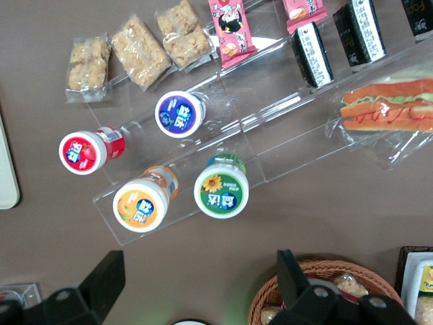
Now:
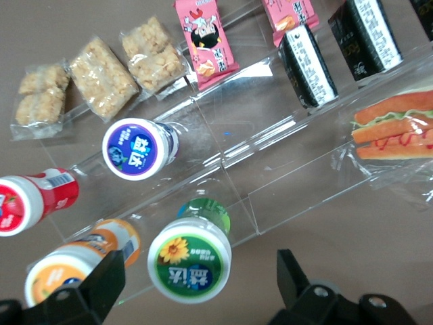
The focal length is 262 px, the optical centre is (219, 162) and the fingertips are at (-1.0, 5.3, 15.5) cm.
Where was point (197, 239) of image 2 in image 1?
[228, 176]
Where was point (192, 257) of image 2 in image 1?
[224, 188]
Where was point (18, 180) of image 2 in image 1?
[90, 134]
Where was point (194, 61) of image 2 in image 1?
[220, 42]
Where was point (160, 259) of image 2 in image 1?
[203, 189]
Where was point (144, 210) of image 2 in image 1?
[179, 161]
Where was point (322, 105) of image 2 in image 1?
[320, 86]
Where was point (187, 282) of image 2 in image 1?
[220, 204]
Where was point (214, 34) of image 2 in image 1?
[238, 20]
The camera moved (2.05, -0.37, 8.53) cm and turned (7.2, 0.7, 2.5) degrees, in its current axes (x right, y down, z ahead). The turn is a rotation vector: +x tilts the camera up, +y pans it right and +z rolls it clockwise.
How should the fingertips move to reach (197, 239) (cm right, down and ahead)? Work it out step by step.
Same point in image 1: (228, 176)
Lens distortion: small
Corrected for the turn = (228, 176) rotated by (-7.2, -0.7, -2.5) degrees = (226, 209)
Disparity in y = 209 - 239 = -30 px
Pixels from centre = 209 - 162 = 47 px
Depth = (focal length × move down - pixels from centre × move ahead) / disparity = (262 × (-0.37) - 47 × 8.53) / (-30) = (-96.94 - 400.91) / (-30) = -497.85 / (-30) = 16.6 cm
Right of the camera = (x - centre x) × depth / focal length = (197 - 219) × 16.6 / 262 = -1.4 cm
Down from the camera = (y - centre y) × depth / focal length = (239 - 162) × 16.6 / 262 = 4.9 cm
From the fingertips = (right, down, depth) - fingertips = (-1.4, 4.9, 16.6) - (-1.0, 5.3, 15.5) = (-0.4, -0.4, 1.1) cm
Is that point where the fingertips would close? maybe
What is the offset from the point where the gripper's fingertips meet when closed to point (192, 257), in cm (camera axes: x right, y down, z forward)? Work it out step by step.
Same point in image 1: (224, 188)
Lens distortion: small
Corrected for the turn = (224, 188) rotated by (-7.2, -0.7, -2.5) degrees = (223, 222)
Disparity in y = 222 - 257 = -35 px
Pixels from centre = 222 - 162 = 60 px
Depth = (focal length × move down - pixels from centre × move ahead) / disparity = (262 × (-0.37) - 60 × 8.53) / (-35) = (-96.94 - 511.8) / (-35) = -608.74 / (-35) = 17.4 cm
Right of the camera = (x - centre x) × depth / focal length = (192 - 219) × 17.4 / 262 = -1.8 cm
Down from the camera = (y - centre y) × depth / focal length = (257 - 162) × 17.4 / 262 = 6.3 cm
From the fingertips = (right, down, depth) - fingertips = (-1.8, 6.3, 17.4) - (-1.0, 5.3, 15.5) = (-0.8, 1.0, 1.9) cm
Is that point where the fingertips would close? no
